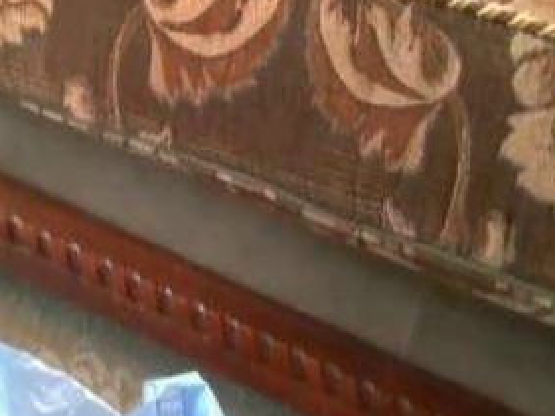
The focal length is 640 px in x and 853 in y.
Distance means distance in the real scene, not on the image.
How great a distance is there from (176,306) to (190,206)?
9.0cm

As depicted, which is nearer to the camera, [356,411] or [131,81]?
[131,81]

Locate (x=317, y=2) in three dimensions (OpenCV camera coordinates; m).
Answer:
(0.032, -0.133, 0.577)

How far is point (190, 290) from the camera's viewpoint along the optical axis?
2.378 feet

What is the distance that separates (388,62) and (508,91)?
0.099 metres

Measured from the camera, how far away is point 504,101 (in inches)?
22.30

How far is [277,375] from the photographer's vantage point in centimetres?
72.0

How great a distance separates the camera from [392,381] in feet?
2.314

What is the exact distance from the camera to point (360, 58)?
575mm

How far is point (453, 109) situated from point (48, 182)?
45.3 centimetres

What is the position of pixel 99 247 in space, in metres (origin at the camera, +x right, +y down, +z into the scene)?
(-0.209, 0.035, 0.733)

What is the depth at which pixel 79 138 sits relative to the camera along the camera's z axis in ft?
2.343

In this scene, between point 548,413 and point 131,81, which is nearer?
point 131,81

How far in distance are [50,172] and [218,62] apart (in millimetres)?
267

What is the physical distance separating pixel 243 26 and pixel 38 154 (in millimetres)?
298

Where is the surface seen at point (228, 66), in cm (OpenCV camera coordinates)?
(-4.7, -9.6, 58.9)

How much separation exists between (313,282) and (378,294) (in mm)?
69

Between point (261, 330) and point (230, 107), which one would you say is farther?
point (261, 330)

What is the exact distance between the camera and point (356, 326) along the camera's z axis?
0.710 m

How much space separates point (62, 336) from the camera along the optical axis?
834 mm

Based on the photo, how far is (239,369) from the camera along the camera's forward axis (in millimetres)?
723
